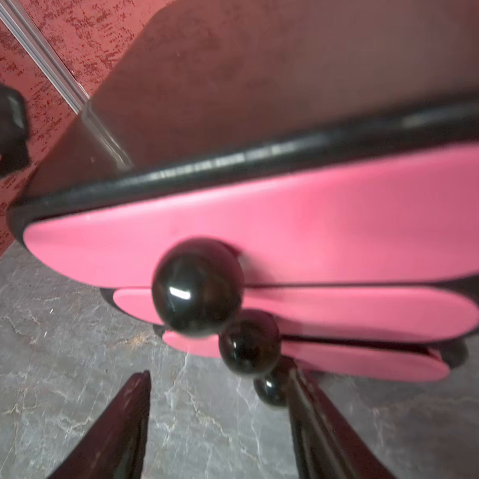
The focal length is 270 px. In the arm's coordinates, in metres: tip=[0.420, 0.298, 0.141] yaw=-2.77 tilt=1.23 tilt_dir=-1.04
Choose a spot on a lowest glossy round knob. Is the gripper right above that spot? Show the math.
Lowest glossy round knob: pixel (271, 389)
Where the gripper would land: (291, 437)
Gap right in the picture: about 0.000 m
Gap up in the picture: about 0.017 m
Picture right, in the arm's axes = (cos(yaw), sin(yaw)) = (cos(-2.77), sin(-2.77)) = (-0.932, -0.363)
Picture up, in the arm's axes = (-sin(yaw), cos(yaw)) = (0.363, -0.932)
Move = gap right * picture right + gap up * picture up = 0.000 * (-0.932, -0.363) + 0.017 * (0.363, -0.932) = (0.006, -0.016) m
Goal = tip + move = (0.420, 0.298) + (0.006, -0.016) = (0.426, 0.282) m
Distance to move = sqrt(0.006^2 + (-0.016)^2) = 0.017 m
Lined up (within 0.02 m)? 0.017 < 0.02, so yes
